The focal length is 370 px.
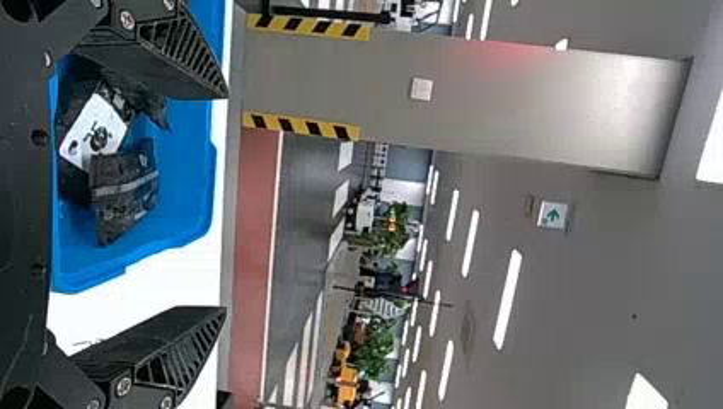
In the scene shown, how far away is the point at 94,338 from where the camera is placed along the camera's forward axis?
41.9cm

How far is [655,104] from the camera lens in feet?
7.22

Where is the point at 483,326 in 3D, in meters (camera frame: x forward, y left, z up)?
(5.534, -1.828, -1.860)

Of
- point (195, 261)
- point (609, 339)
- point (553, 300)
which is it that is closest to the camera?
point (195, 261)

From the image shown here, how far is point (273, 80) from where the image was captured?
2405 mm

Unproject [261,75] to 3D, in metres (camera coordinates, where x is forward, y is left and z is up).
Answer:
(2.408, 0.655, 0.834)

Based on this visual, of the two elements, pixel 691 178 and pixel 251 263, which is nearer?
pixel 691 178

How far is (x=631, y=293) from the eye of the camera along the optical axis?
93.96 inches

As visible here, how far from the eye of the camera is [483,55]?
2.26 metres

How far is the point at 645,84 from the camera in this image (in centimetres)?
219.1

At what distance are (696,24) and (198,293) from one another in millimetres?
2975

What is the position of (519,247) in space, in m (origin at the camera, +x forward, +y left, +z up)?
(4.521, -1.932, -0.553)

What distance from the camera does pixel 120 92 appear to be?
0.36 metres

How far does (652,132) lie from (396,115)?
1559 millimetres

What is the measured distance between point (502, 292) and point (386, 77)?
12.073ft

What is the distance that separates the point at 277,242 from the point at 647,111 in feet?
10.29

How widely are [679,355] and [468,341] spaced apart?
446.6 centimetres

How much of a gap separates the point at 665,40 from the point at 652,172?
35.94 inches

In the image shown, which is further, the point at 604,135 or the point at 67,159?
the point at 604,135

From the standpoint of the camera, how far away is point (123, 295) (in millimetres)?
461

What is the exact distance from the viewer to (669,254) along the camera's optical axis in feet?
6.94

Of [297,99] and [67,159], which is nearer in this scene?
[67,159]

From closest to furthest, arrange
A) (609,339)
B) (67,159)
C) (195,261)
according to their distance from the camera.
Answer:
1. (67,159)
2. (195,261)
3. (609,339)
